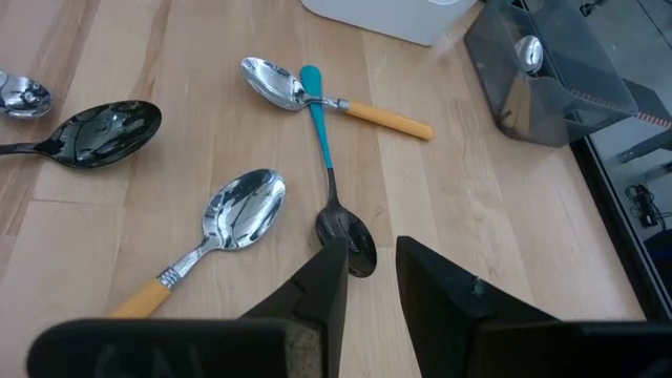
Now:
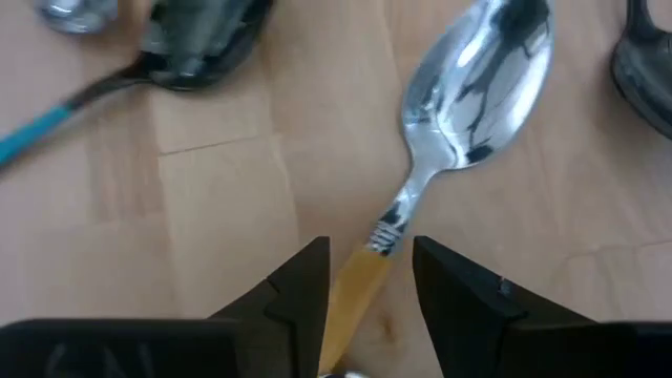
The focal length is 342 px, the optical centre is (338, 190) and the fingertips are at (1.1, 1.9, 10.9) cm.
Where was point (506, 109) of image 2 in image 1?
[254, 219]
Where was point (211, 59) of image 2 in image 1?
[98, 154]
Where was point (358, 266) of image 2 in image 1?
[150, 292]
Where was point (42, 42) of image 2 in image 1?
out of view
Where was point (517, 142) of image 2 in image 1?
[263, 241]
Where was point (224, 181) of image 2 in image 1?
[73, 226]
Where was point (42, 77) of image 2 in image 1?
out of view
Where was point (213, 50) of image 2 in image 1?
[101, 150]
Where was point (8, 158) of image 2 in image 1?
out of view
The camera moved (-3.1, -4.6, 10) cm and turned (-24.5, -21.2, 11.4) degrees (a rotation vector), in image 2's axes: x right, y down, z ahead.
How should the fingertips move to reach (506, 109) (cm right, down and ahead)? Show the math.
Match in image 1: (254, 219)
Lens distortion: small
With the camera's turn undone = (254, 219) rotated by (24.5, 21.2, -11.4) degrees = (375, 72)
Shift in x = 375 - 506 = -131 px
Pixels from centre = 375 - 338 = 37 px
Depth = (focal length * move right - pixels from centre * move ahead) / shift = (342 * (-3.1) - 37 * 10) / (-131) = (-1060.2 - 370) / (-131) = -1430.2 / (-131) = 10.9 cm
Right of the camera = (x - centre x) * depth / focal length = (506 - 338) * 10.9 / 342 = 5.4 cm
Down from the camera = (y - centre y) * depth / focal length = (109 - 190) * 10.9 / 342 = -2.6 cm
Offset = (right, down, depth) - fingertips = (5.4, -2.6, 10.9) - (1.1, 1.9, 10.9) = (4.3, -4.5, 0.0) cm
Between the fingers? no
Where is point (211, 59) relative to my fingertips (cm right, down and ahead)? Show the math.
Match in image 1: (98, 154)
Lens distortion: small, but the parallax is too slight for a reliable depth
Estimated depth ~ 11.4 cm
Right of the camera = (x - centre x) * depth / focal length = (211 - 338) * 11.4 / 342 = -4.2 cm
Down from the camera = (y - centre y) * depth / focal length = (59 - 190) * 11.4 / 342 = -4.4 cm
Offset = (right, down, depth) - fingertips = (-4.2, -4.4, 11.4) - (1.1, 1.9, 10.9) = (-5.3, -6.3, 0.5) cm
Between the fingers? no
